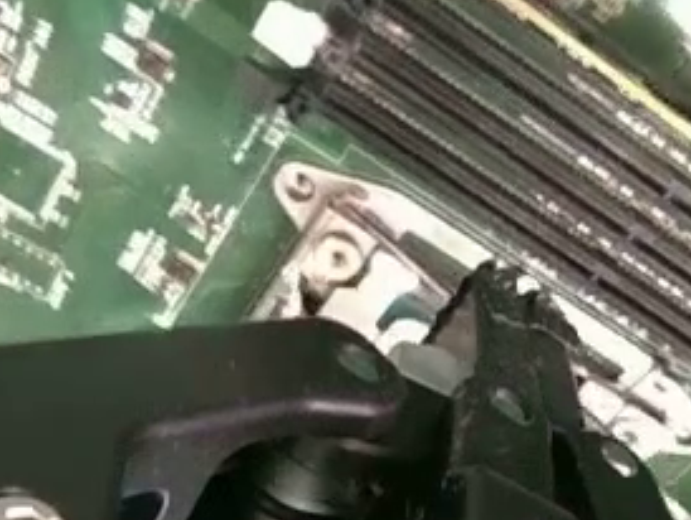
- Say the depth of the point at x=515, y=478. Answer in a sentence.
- Looking through the camera, the point at x=515, y=478 is about 0.102 meters away.
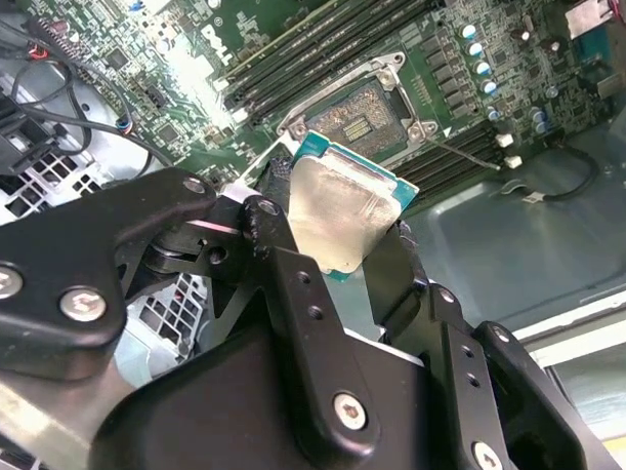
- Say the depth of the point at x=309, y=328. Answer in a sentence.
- Looking through the camera, the point at x=309, y=328 is about 0.074 meters away.
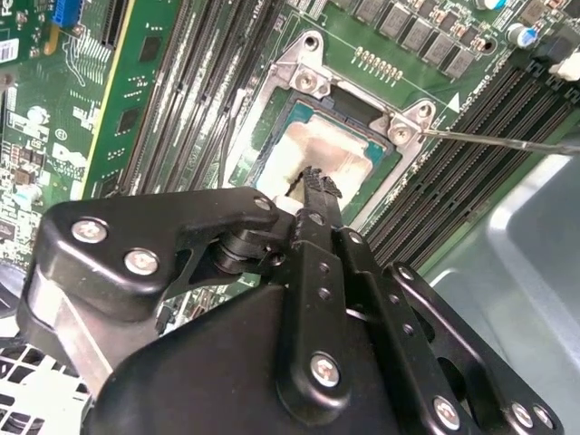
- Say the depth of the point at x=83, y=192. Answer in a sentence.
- Looking through the camera, the point at x=83, y=192 is about 0.141 meters away.
